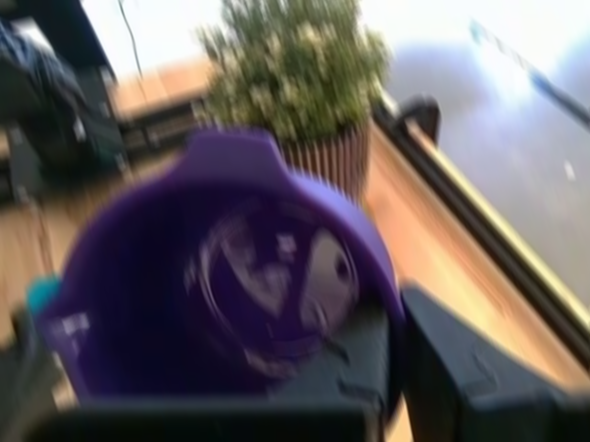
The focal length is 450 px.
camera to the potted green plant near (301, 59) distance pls 35.2 cm
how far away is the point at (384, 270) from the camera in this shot 8.9 cm
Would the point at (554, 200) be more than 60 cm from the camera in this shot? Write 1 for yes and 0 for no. 1
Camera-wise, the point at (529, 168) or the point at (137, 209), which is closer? the point at (137, 209)
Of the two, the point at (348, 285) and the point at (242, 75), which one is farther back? the point at (242, 75)
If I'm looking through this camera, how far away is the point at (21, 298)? 48.4 cm
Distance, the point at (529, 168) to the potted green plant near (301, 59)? 165.0 cm
